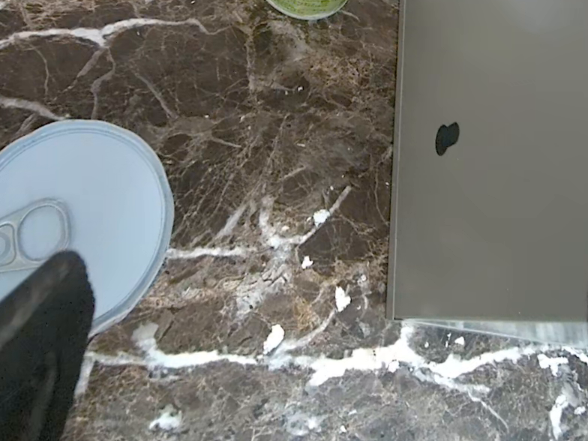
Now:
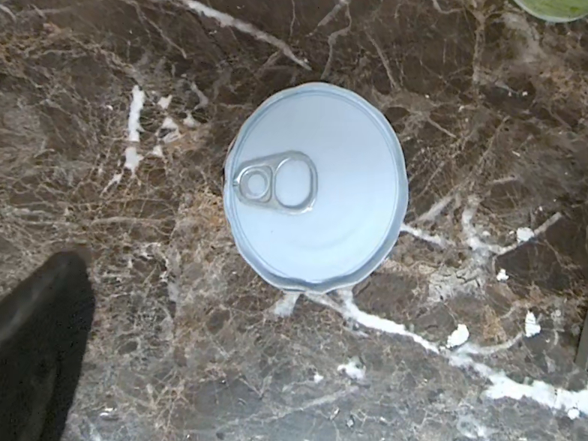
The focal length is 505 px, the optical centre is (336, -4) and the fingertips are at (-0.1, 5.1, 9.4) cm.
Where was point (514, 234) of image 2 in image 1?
[311, 220]
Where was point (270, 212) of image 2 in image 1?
[16, 273]
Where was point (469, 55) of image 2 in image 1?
[243, 67]
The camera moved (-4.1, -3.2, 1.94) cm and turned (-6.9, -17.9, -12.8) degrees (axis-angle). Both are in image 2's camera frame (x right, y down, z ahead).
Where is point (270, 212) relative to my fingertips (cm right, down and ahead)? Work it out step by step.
In image 1: (16, 273)
Lens distortion: small
Without the rotation = (16, 273) rotated by (6.9, 17.9, 12.8) degrees = (178, 120)
Shift in x = 178 − 270 = -92 px
Pixels from centre = 178 − 336 = -158 px
Depth = (focal length × move right − pixels from centre × move ahead) ÷ shift = (505 × (-4.1) − (-158) × 1.94) ÷ (-92) = (-2070.5 − (-306.52)) ÷ (-92) = -1763.98 ÷ (-92) = 19.2 cm
Right of the camera ≈ -2.5 cm
Down from the camera ≈ 7.6 cm
From the fingertips = (right, down, depth) − fingertips = (-2.5, 7.6, 19.2) − (-0.1, 5.1, 9.4) = (-2.4, 2.5, 9.8) cm
Would the fingertips close on that exact spot? no
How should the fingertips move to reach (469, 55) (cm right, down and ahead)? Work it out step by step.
In image 1: (243, 67)
Lens distortion: small
Without the rotation = (243, 67) rotated by (6.9, 17.9, 12.8) degrees = (395, 1)
Shift in x = 395 − 469 = -74 px
Pixels from centre = 395 − 336 = 59 px
Depth = (focal length × move right − pixels from centre × move ahead) ÷ shift = (505 × (-4.1) − 59 × 1.94) ÷ (-74) = (-2070.5 − 114.46) ÷ (-74) = -2184.96 ÷ (-74) = 29.5 cm
Right of the camera ≈ 7.8 cm
Down from the camera ≈ 3.2 cm
From the fingertips = (right, down, depth) − fingertips = (7.8, 3.2, 29.5) − (-0.1, 5.1, 9.4) = (7.9, -1.9, 20.1) cm
Would the fingertips close on that exact spot? no
